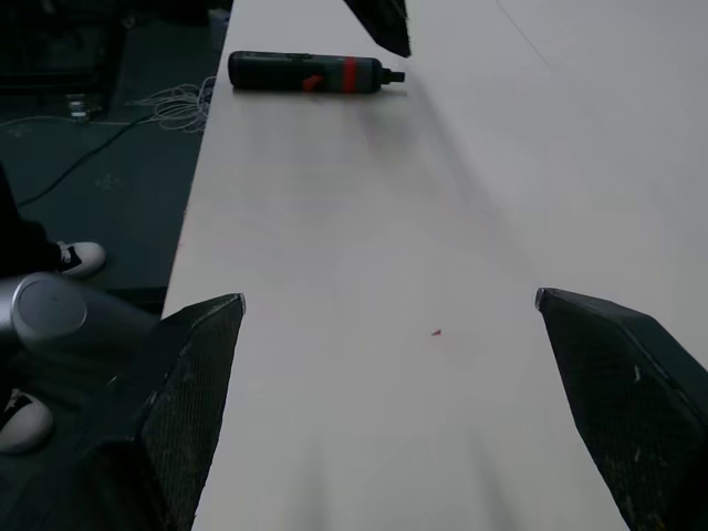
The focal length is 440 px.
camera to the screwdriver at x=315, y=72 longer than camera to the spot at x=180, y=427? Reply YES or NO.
YES
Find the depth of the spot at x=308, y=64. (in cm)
Around 41.0 cm
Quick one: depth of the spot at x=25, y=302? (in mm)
Around 367 mm
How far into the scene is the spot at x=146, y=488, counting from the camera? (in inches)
Around 2.3 in
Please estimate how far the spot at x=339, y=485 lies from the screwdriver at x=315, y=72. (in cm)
Around 35.6 cm
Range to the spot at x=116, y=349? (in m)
Around 0.418 m
